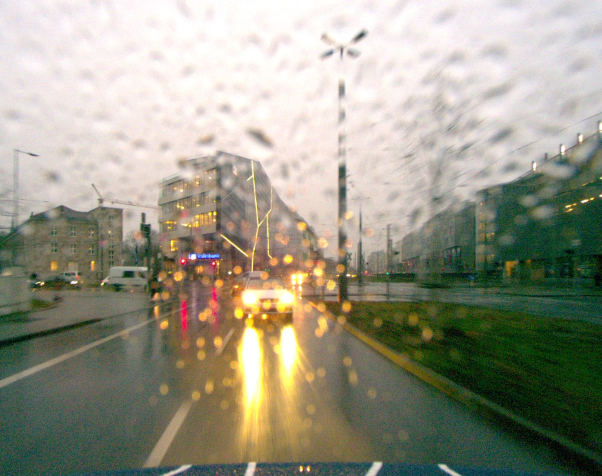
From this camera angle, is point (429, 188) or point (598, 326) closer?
point (429, 188)

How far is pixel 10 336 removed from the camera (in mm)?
8611

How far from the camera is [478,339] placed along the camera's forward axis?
940cm

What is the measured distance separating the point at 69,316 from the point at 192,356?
8751mm

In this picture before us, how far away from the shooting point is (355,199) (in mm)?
56755

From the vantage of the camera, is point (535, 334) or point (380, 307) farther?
point (380, 307)

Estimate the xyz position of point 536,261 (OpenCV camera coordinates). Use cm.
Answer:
(4803, 539, 8465)

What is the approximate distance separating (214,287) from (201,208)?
2842 cm

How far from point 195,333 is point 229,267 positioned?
62318 mm

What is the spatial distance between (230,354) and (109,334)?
4.79 meters

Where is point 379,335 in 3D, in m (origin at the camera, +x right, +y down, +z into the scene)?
(1.87, 2.44, 9.40)

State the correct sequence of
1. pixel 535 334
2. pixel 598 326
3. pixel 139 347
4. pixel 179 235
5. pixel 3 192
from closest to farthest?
pixel 139 347 → pixel 535 334 → pixel 598 326 → pixel 3 192 → pixel 179 235

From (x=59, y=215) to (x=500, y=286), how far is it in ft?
252

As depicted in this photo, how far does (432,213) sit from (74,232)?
8077 cm

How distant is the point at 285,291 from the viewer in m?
14.6

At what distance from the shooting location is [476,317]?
15248 millimetres

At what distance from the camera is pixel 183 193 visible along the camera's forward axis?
229 feet

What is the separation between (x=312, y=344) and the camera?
856 centimetres

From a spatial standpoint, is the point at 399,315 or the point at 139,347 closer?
the point at 139,347

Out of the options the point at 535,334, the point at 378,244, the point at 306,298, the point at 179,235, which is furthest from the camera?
the point at 179,235

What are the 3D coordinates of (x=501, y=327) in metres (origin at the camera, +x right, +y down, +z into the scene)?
(5.93, 2.76, 11.96)

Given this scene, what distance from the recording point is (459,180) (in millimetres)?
8612

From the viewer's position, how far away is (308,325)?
11747mm
